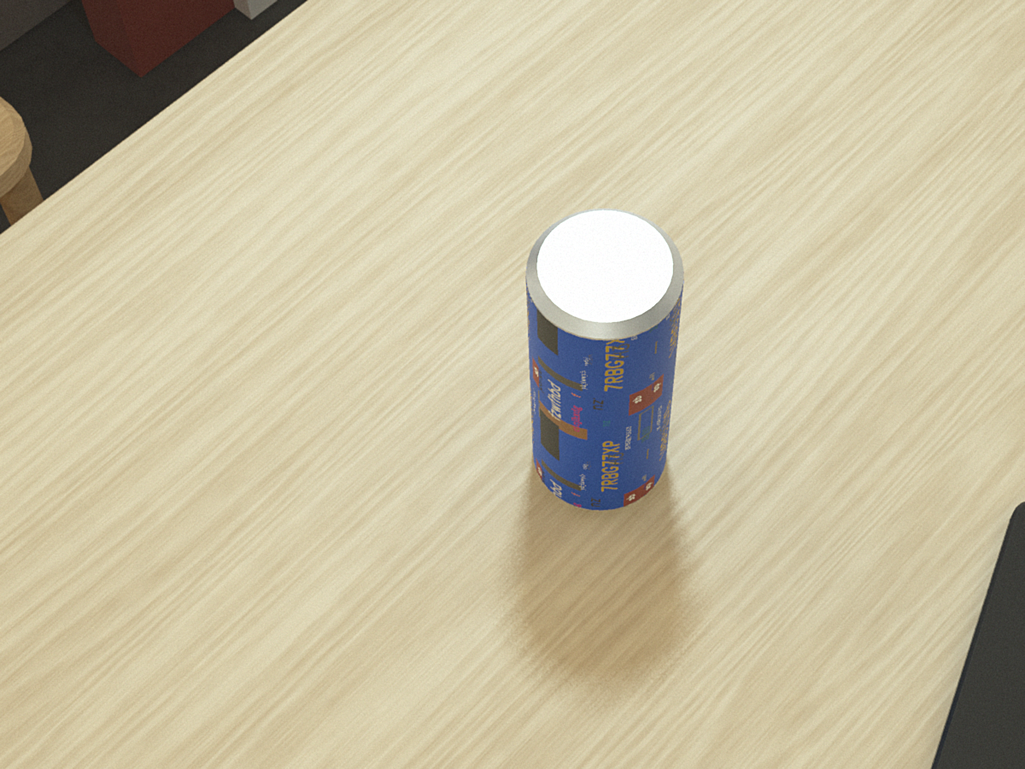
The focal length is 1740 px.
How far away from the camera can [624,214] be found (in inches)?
23.23

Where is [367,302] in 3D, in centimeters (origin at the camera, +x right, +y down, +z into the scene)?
(-6.1, -3.5, 73.6)

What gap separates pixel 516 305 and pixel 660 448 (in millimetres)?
108

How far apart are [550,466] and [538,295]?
10.7 cm

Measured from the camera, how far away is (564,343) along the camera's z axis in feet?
1.900

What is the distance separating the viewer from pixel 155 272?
0.747 metres

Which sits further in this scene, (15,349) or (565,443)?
(15,349)

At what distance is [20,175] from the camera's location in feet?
3.909

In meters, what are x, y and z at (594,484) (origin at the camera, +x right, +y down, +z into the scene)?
(0.031, 0.038, 0.659)

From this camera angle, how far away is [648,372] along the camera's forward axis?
0.597 metres

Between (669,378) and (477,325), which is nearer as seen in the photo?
(669,378)

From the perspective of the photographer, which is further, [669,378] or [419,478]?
[419,478]

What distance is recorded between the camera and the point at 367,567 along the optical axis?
67.3 centimetres

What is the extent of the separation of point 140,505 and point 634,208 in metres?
0.245

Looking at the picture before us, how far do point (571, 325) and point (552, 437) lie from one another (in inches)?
3.23

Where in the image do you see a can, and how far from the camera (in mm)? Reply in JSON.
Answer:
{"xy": [602, 355], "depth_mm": 578}

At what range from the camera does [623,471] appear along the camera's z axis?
2.137 feet

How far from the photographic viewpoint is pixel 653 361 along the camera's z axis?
59.2 cm
